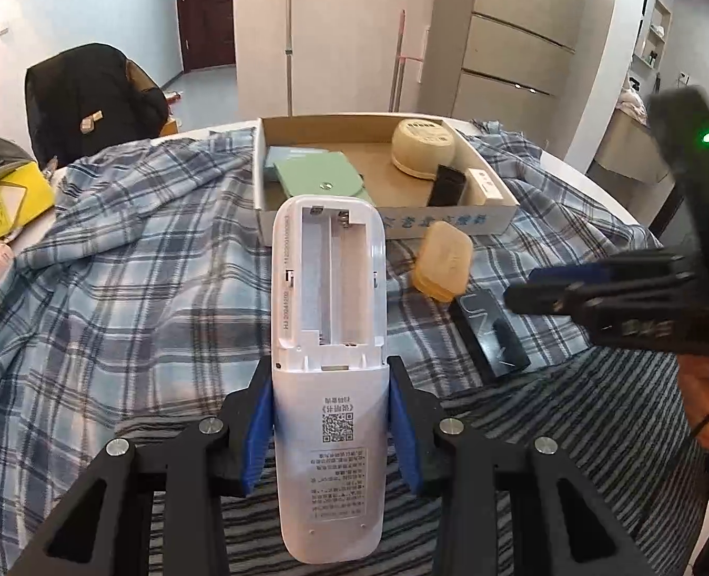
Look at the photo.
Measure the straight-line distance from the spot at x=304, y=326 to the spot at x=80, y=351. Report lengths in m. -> About 0.185 metres
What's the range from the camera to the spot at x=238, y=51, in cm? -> About 118.2 centimetres
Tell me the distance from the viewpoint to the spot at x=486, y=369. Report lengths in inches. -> About 7.8 inches
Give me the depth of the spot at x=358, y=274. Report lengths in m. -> About 0.113 metres
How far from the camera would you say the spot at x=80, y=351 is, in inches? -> About 6.4 inches
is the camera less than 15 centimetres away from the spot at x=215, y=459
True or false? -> True
